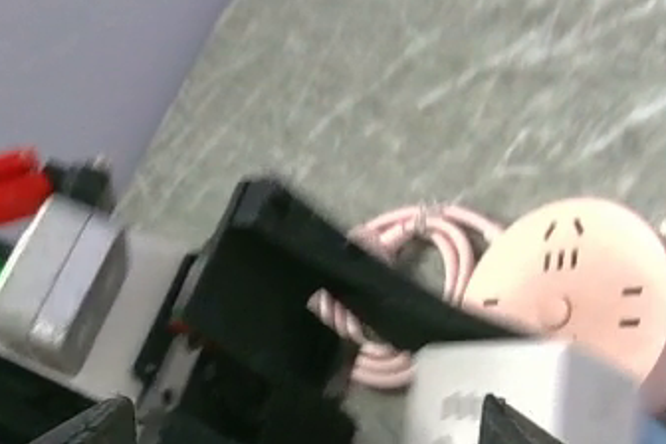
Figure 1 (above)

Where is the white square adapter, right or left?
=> right
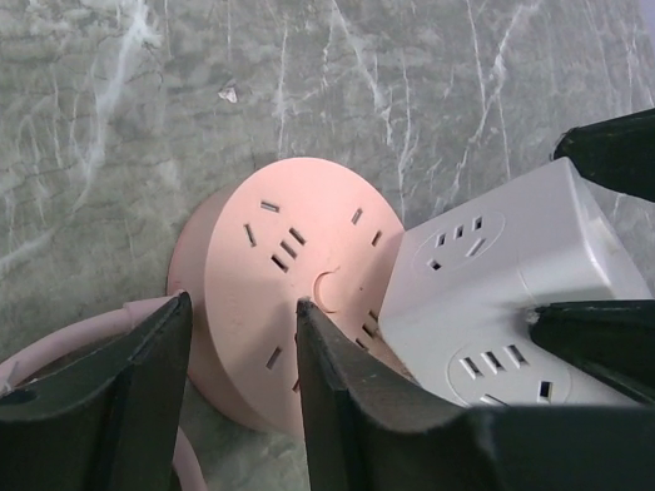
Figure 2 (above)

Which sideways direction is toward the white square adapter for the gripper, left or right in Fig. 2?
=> right
